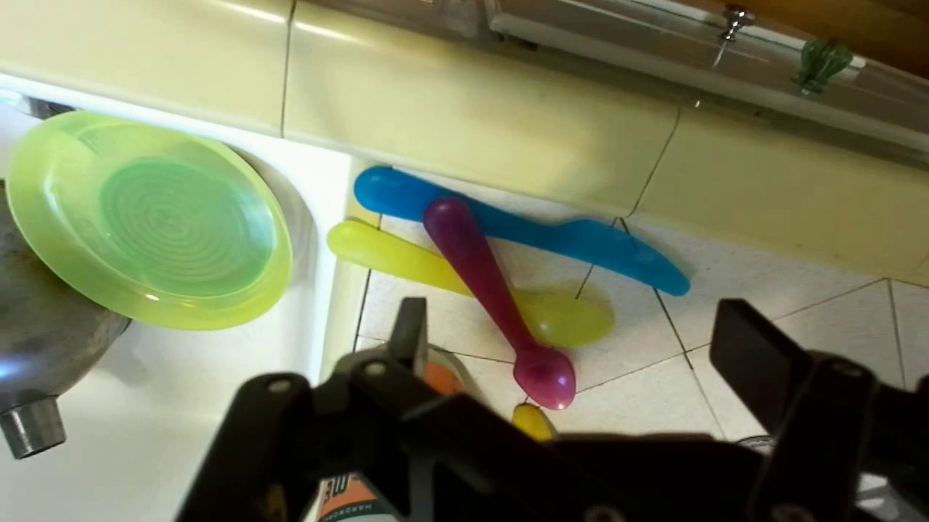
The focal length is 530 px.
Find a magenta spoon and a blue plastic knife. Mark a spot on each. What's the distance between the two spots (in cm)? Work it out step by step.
Magenta spoon: pixel (483, 278), depth: about 25.3 cm
Blue plastic knife: pixel (522, 225), depth: about 25.1 cm
Difference in the image plane: about 3.1 cm
Depth difference = 25.3 - 25.1 = 0.2 cm
Distance = sqrt(difference in the image plane^2 + depth difference^2) = sqrt(3.1^2 + 0.2^2) = 3.1 cm
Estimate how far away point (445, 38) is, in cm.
20.4
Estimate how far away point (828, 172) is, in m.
0.23
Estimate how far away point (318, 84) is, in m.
0.21
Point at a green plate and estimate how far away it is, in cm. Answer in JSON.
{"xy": [44, 167], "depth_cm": 35.5}
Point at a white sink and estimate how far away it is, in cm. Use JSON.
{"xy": [218, 377], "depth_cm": 55.5}
